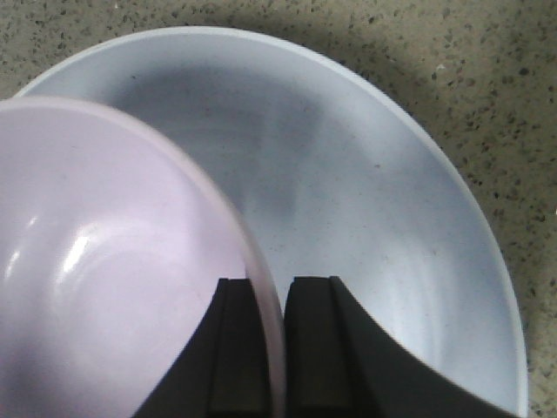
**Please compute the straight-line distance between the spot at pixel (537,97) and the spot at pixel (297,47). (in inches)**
3.5

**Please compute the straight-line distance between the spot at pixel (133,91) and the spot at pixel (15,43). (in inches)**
3.4

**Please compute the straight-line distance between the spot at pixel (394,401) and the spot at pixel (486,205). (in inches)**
4.5

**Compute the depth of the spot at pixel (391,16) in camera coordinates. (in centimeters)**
17.1

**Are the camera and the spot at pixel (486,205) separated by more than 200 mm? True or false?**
false

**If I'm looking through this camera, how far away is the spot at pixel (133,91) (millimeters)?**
176

